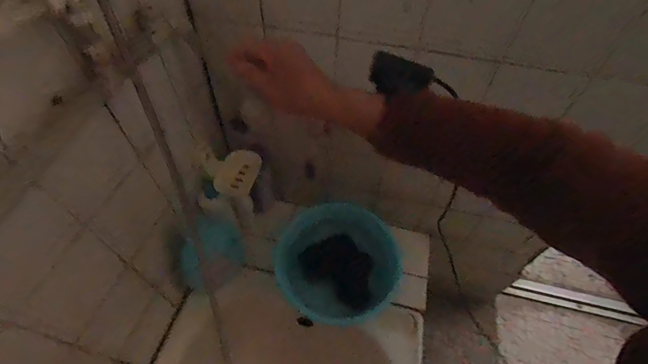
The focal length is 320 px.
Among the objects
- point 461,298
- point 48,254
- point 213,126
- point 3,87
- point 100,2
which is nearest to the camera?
point 3,87

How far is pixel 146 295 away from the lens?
0.72m

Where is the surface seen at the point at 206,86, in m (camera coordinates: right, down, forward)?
(-0.276, -0.224, 0.753)

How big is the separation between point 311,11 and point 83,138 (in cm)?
43.1

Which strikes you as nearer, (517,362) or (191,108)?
(191,108)

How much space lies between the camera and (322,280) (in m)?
0.90

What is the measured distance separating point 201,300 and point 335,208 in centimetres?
43.2

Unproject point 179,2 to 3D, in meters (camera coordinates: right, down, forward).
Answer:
(-0.277, -0.346, 0.616)

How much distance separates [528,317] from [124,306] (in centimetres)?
137.4

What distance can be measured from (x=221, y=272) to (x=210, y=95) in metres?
0.46

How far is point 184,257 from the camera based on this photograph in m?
0.79

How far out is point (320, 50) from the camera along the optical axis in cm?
64.9

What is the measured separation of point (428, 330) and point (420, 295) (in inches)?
16.17

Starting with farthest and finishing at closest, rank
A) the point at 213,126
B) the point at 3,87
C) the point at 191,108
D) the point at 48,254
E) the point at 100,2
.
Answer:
the point at 213,126 > the point at 191,108 > the point at 48,254 > the point at 100,2 > the point at 3,87

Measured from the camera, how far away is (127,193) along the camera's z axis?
1.986 ft

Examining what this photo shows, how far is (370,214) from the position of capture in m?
0.91

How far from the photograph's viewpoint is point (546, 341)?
1.22 meters

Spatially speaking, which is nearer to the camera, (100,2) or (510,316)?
(100,2)

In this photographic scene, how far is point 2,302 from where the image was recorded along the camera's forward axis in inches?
16.81

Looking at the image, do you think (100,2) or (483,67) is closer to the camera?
(100,2)

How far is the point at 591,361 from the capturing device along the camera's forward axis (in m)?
1.19

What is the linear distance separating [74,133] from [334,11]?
1.490 ft

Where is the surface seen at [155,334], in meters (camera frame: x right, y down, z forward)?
(-0.391, 0.356, 0.747)
